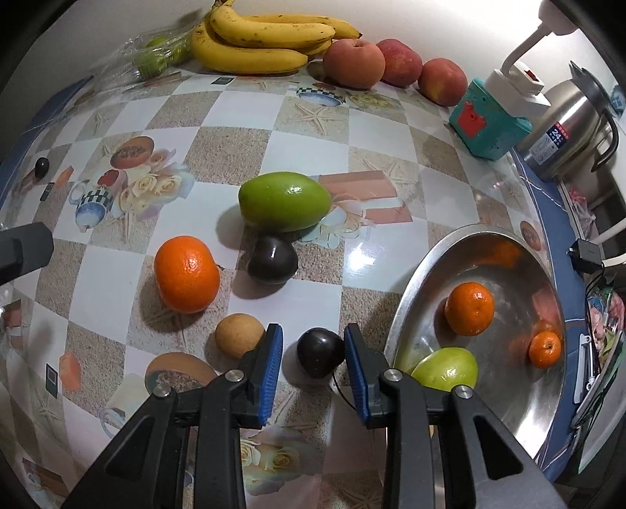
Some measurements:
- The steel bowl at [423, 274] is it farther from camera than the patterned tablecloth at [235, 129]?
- nope
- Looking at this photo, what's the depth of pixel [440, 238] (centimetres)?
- That's 17.1 centimetres.
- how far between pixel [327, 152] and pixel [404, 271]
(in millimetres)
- My estimate is 112 millimetres.
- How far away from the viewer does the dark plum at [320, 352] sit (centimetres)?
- 11.3 centimetres from the camera.
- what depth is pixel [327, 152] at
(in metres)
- 0.179 metres or so.
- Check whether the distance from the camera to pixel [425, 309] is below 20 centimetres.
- yep
